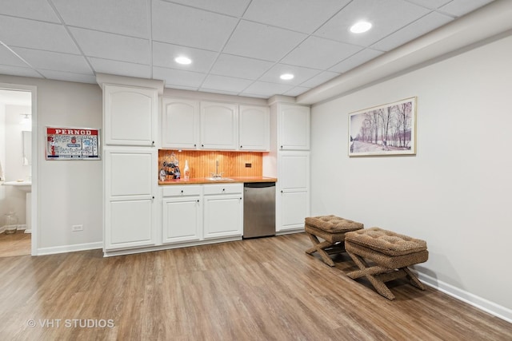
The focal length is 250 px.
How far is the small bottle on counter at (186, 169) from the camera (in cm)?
429.7
